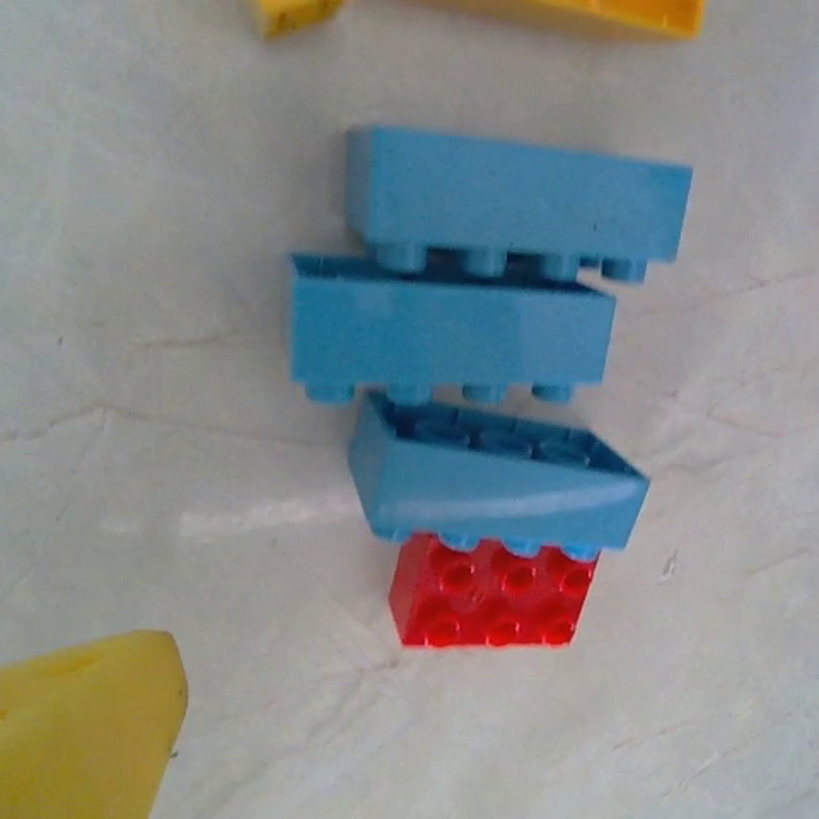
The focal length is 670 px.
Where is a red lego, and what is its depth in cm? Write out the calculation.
Position in the image: (487, 591)
Opposite edges: (391, 588), (582, 606)
Span in pixels = √((582 - 391)² + (606 - 588)²) = 192 px
Real span ≈ 5.0 cm
Depth = focal length · real span / span in pixels = 670 · 5.0 / 192 = 17.4 cm
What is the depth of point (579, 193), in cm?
12.6
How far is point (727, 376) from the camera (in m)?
0.193
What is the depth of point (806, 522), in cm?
22.7
